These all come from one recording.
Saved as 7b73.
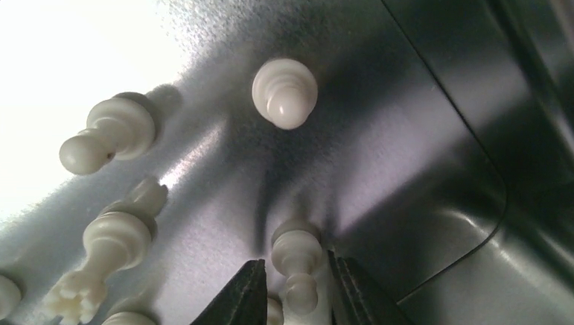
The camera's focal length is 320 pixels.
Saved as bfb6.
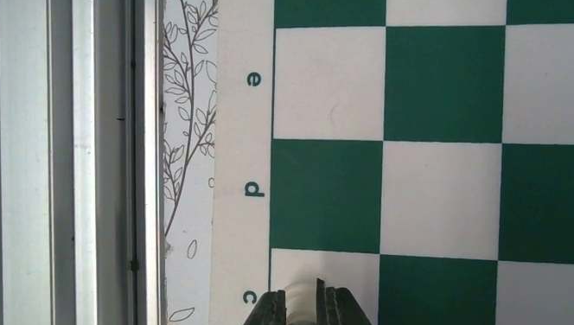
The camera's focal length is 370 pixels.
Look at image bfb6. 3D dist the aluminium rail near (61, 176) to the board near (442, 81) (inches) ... 5.5
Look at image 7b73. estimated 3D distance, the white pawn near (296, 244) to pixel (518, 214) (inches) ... 2.8
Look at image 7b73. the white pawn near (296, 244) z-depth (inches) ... 3.7
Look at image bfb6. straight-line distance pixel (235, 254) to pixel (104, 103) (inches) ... 2.9
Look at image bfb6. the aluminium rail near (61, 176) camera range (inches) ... 5.5
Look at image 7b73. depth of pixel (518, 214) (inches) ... 3.9
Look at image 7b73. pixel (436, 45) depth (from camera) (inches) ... 3.2
